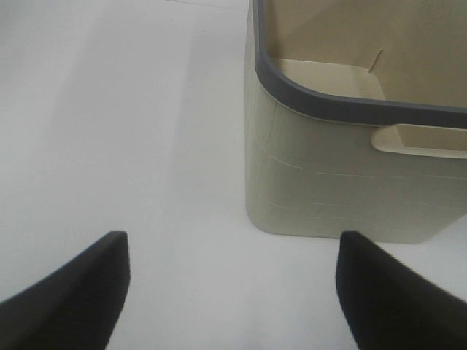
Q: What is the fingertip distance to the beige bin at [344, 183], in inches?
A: 8.2 inches.
